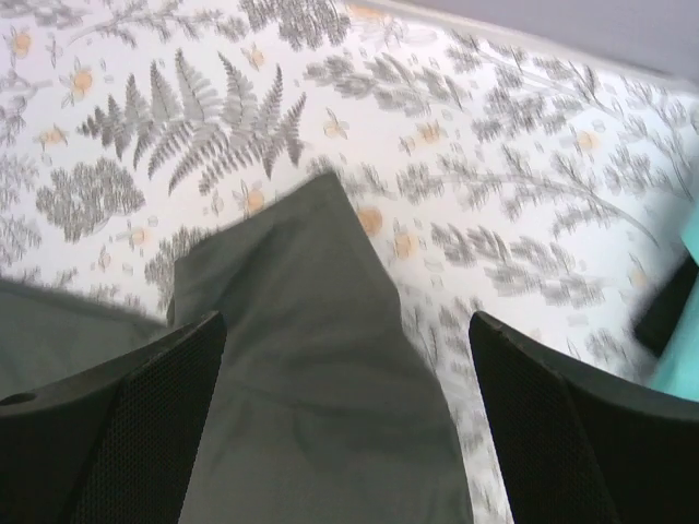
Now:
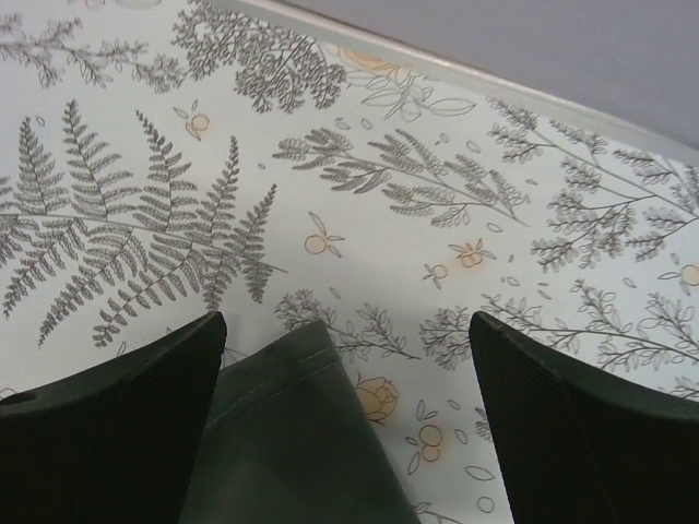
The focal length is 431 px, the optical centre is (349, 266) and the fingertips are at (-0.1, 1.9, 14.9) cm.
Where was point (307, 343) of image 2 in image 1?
[324, 183]
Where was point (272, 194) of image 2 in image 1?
[303, 99]
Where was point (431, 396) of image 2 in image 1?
[403, 217]
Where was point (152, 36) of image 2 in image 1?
[226, 6]
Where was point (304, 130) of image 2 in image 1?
[323, 60]
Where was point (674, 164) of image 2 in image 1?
[575, 64]
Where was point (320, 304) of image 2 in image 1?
[333, 162]
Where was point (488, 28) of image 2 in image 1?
out of view
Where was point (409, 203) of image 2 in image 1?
[391, 103]
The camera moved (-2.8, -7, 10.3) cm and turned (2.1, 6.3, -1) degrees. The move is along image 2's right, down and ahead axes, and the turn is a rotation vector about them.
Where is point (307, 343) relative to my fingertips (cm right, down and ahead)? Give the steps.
Same point in image 1: (324, 183)
Lens distortion: small
Corrected for the turn = (324, 183) rotated by (-2.1, -6.3, 1) degrees = (278, 198)
Disparity in y = 198 - 343 = -145 px
Pixels from centre = 198 - 266 = -68 px
Depth = (focal length * move down - pixels from centre * move ahead) / disparity = (431 * (-7) - (-68) * 10.3) / (-145) = (-3017 - (-700.4)) / (-145) = -2316.6 / (-145) = 16.0 cm
Right of the camera = (x - centre x) * depth / focal length = (307 - 349) * 16.0 / 431 = -1.6 cm
Down from the camera = (y - centre y) * depth / focal length = (343 - 266) * 16.0 / 431 = 2.9 cm
From the fingertips = (right, down, depth) - fingertips = (-1.6, 2.9, 16.0) - (-0.1, 1.9, 14.9) = (-1.5, 1.0, 1.1) cm
Is that point where the fingertips would close? maybe
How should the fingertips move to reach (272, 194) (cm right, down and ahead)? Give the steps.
Same point in image 1: (303, 99)
Lens distortion: small
Corrected for the turn = (303, 99) rotated by (-2.1, -6.3, 1) degrees = (258, 113)
Disparity in y = 113 - 194 = -81 px
Pixels from centre = 113 - 266 = -153 px
Depth = (focal length * move down - pixels from centre * move ahead) / disparity = (431 * (-7) - (-153) * 10.3) / (-81) = (-3017 - (-1575.9)) / (-81) = -1441.1 / (-81) = 17.8 cm
Right of the camera = (x - centre x) * depth / focal length = (272 - 349) * 17.8 / 431 = -3.2 cm
Down from the camera = (y - centre y) * depth / focal length = (194 - 266) * 17.8 / 431 = -3.0 cm
From the fingertips = (right, down, depth) - fingertips = (-3.2, -3.0, 17.8) - (-0.1, 1.9, 14.9) = (-3.1, -4.9, 2.9) cm
Is that point where the fingertips would close? no
